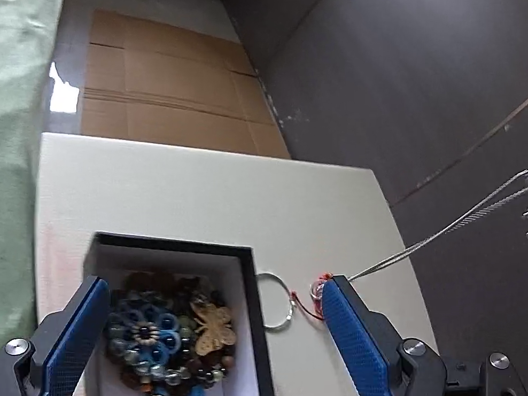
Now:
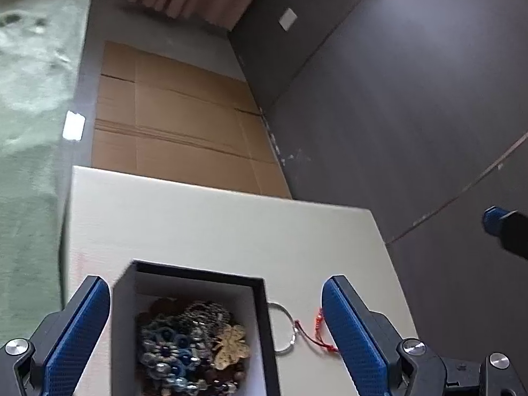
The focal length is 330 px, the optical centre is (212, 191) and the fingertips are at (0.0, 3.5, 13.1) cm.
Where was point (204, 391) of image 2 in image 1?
[186, 380]
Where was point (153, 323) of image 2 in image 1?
[126, 301]
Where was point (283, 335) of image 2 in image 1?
[278, 310]
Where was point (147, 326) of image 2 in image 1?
[120, 305]
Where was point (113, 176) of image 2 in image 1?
[86, 141]
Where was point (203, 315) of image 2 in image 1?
[184, 290]
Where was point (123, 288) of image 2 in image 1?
[90, 262]
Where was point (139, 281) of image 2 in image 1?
[106, 254]
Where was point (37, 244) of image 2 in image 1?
[3, 220]
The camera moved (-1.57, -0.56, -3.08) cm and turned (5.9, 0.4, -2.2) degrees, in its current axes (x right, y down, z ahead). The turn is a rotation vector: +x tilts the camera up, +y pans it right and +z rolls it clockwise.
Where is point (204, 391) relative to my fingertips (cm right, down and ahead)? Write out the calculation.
Same point in image 1: (186, 380)
Lens distortion: too large to triangulate
Depth by eye ~ 19.5 cm
Right of the camera ~ -0.6 cm
Down from the camera ~ 13.7 cm
From the fingertips = (right, down, depth) - fingertips = (-0.6, 13.7, 19.5) - (0.0, 3.5, 13.1) = (-0.6, 10.2, 6.4) cm
Between the fingers? no
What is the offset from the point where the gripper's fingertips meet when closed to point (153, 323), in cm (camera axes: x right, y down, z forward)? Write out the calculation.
Same point in image 1: (126, 301)
Lens distortion: small
With the camera's turn undone = (126, 301) rotated by (-5.9, -0.4, 2.2) degrees = (115, 337)
Parallax in x = 115 - 153 = -38 px
Pixels from centre = 115 - 212 = -97 px
Depth = (focal length * move right - pixels from centre * move ahead) / parallax = (330 * (-1.57) - (-97) * (-3.08)) / (-38) = (-518.1 - 298.76) / (-38) = -816.86 / (-38) = 21.5 cm
Right of the camera ~ -4.2 cm
Down from the camera ~ 9.2 cm
From the fingertips = (right, down, depth) - fingertips = (-4.2, 9.2, 21.5) - (0.0, 3.5, 13.1) = (-4.2, 5.7, 8.4) cm
Between the fingers? no
